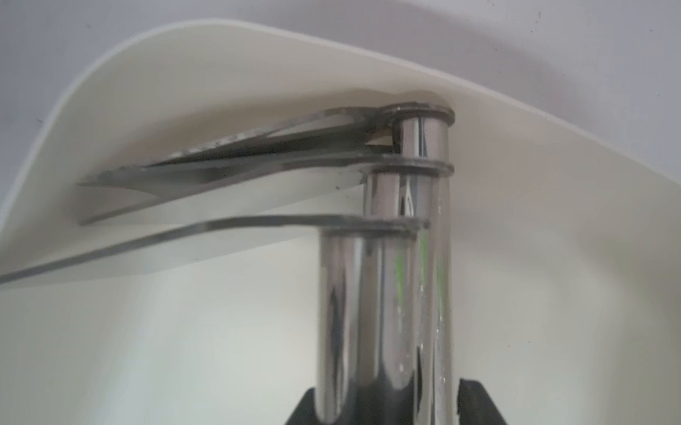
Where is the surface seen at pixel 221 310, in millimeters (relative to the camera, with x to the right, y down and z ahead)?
(-62, 48, 193)

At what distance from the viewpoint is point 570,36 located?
213 mm

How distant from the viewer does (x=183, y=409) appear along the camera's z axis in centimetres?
18.9

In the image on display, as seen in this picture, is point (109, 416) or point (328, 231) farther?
point (109, 416)

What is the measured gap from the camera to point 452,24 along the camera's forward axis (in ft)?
0.701

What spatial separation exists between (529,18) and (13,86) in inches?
12.34

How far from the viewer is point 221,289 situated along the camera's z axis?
19.3cm

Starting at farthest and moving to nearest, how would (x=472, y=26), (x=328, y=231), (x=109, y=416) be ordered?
1. (x=472, y=26)
2. (x=109, y=416)
3. (x=328, y=231)

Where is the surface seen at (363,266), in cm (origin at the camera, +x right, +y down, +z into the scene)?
(0.6, 1.3, 9.2)

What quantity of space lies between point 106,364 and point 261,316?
78 mm

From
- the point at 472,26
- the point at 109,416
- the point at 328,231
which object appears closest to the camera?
the point at 328,231

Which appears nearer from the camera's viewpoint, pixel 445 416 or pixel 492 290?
pixel 445 416

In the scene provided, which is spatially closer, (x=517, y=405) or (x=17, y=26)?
(x=517, y=405)

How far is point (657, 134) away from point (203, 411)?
30.1cm

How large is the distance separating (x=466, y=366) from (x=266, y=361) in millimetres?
107

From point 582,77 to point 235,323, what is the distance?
0.247m

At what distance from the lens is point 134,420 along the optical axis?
18.9 cm

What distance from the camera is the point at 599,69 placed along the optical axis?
8.28 inches

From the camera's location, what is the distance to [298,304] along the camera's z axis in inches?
7.59

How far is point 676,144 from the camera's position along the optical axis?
20.5 centimetres

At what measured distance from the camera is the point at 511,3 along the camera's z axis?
0.705 ft

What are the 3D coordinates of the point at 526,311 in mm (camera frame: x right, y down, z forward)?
(104, 51, 194)

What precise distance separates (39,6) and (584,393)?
376mm
